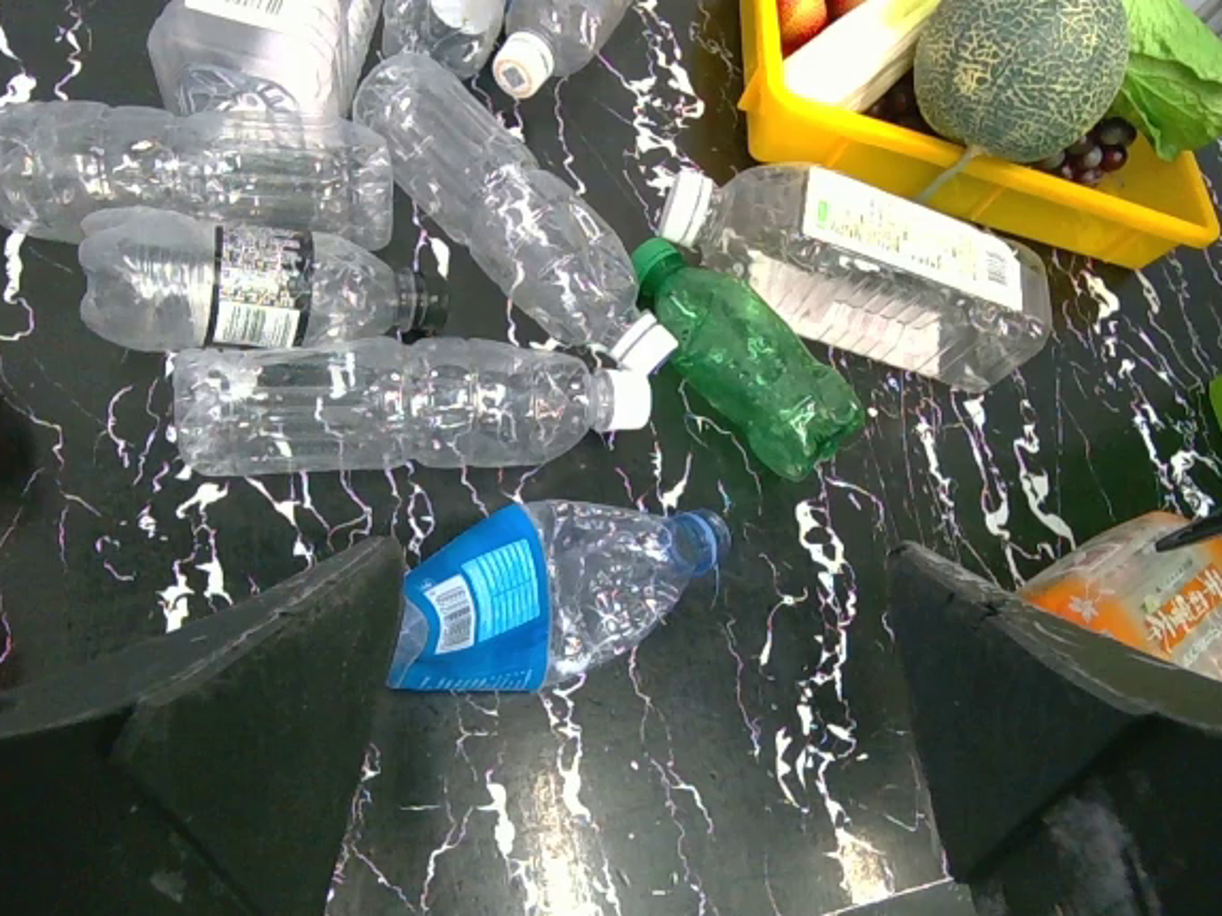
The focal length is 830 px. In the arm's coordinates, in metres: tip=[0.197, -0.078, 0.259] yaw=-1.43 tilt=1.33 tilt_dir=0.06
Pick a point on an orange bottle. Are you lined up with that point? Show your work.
Orange bottle: at (1189, 606)
Spot straight below the gripper: (470, 730)
Offset right in the image ≈ 0.352 m
Offset up in the image ≈ 0.067 m
Image right, in the arm's axes = (cos(yaw), sin(yaw)) = (cos(-1.43), sin(-1.43)) = (0.140, -0.990)
Image up, in the arm's axes = (-sin(yaw), cos(yaw)) = (0.990, 0.140)
Move = offset right × image right + offset up × image up = 0.352 × (0.140, -0.990) + 0.067 × (0.990, 0.140) = (0.116, -0.339) m
Goal = tip + move = (0.197, -0.078) + (0.116, -0.339) = (0.313, -0.417) m
Distance to move = √(0.116² + (-0.339)²) = 0.358 m
Lined up (within 0.02 m)? 0.358 ≥ 0.02, so no
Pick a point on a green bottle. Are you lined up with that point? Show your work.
Green bottle: at (744, 358)
Spot straight below the gripper: (470, 730)
Offset right in the image ≈ 0.118 m
Offset up in the image ≈ 0.187 m
Image right, in the arm's axes = (cos(yaw), sin(yaw)) = (cos(-1.43), sin(-1.43)) = (0.140, -0.990)
Image up, in the arm's axes = (-sin(yaw), cos(yaw)) = (0.990, 0.140)
Move = offset right × image right + offset up × image up = 0.118 × (0.140, -0.990) + 0.187 × (0.990, 0.140) = (0.202, -0.091) m
Goal = tip + move = (0.197, -0.078) + (0.202, -0.091) = (0.399, -0.169) m
Distance to move = √(0.202² + (-0.091)²) = 0.222 m
Lined up (within 0.02 m)? 0.222 ≥ 0.02, so no
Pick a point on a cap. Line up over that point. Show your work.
Cap: at (523, 64)
Spot straight below the gripper: (470, 730)
Offset right in the image ≈ -0.012 m (measured in the arm's xy plane; from this camera angle, the point appears right of the landing spot)
Offset up in the image ≈ 0.365 m
Image right, in the arm's axes = (cos(yaw), sin(yaw)) = (cos(-1.43), sin(-1.43)) = (0.140, -0.990)
Image up, in the arm's axes = (-sin(yaw), cos(yaw)) = (0.990, 0.140)
Move = offset right × image right + offset up × image up = -0.012 × (0.140, -0.990) + 0.365 × (0.990, 0.140) = (0.360, 0.063) m
Goal = tip + move = (0.197, -0.078) + (0.360, 0.063) = (0.557, -0.015) m
Distance to move = √(0.360² + 0.063²) = 0.365 m
Lined up already (within 0.02 m)? 0.365 ≥ 0.02, so no
